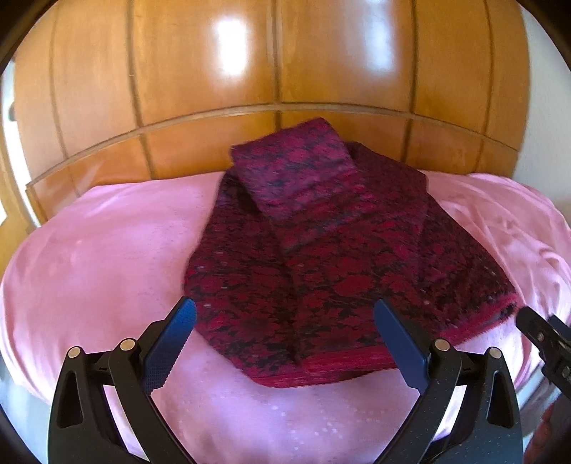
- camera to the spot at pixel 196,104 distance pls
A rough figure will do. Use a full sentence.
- The range from the camera to the spot at pixel 196,104 is 44 cm.
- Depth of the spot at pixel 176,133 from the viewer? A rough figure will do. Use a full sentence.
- The range from the camera to the spot at pixel 176,133 is 48 cm.
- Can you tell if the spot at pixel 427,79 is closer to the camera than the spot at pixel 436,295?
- No.
